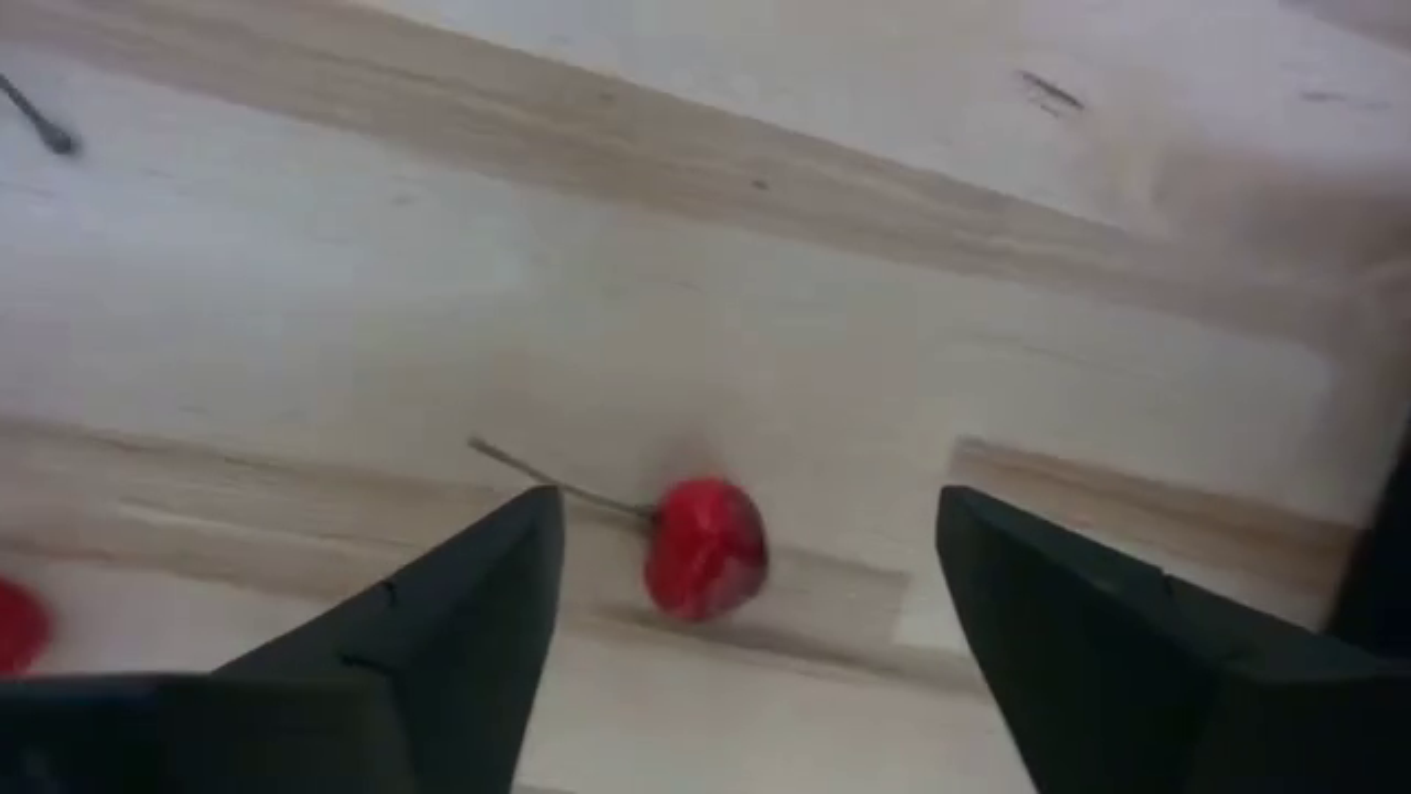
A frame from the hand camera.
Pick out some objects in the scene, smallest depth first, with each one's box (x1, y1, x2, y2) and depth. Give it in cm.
- dark cherry stem: [0, 75, 79, 157]; 10.9 cm
- red cherry: [644, 479, 767, 622]; 11.8 cm

